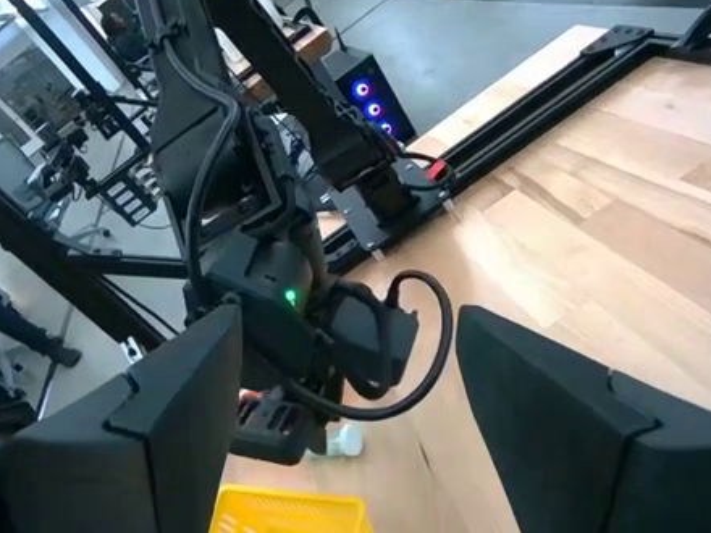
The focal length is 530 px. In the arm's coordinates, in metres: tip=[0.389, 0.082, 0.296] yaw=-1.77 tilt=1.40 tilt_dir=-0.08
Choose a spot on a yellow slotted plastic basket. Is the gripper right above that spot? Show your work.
Yellow slotted plastic basket: pixel (267, 507)
Going straight down, the gripper lands: below the image
Offset right in the image ≈ -0.248 m
Offset up in the image ≈ 0.178 m
Image right, in the arm's axes = (cos(yaw), sin(yaw)) = (cos(-1.77), sin(-1.77)) = (-0.198, -0.980)
Image up, in the arm's axes = (-sin(yaw), cos(yaw)) = (0.980, -0.198)
Move = offset right × image right + offset up × image up = -0.248 × (-0.198, -0.980) + 0.178 × (0.980, -0.198) = (0.224, 0.208) m
Target = tip + move = (0.389, 0.082) + (0.224, 0.208) = (0.613, 0.290) m
Length of the move = √(0.224² + 0.208²) = 0.306 m
Lined up (within 0.02 m)? 0.306 ≥ 0.02, so no
